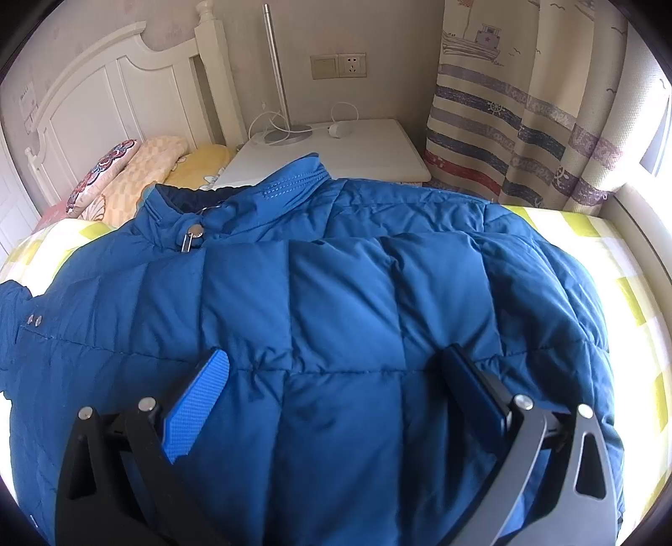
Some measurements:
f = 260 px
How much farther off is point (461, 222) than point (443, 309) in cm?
Approximately 4.6 centimetres.
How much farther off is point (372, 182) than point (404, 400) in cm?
Approximately 10.2 centimetres.
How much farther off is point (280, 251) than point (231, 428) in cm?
Approximately 4.2 centimetres.
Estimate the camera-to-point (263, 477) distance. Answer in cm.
Approximately 7.0 centimetres.
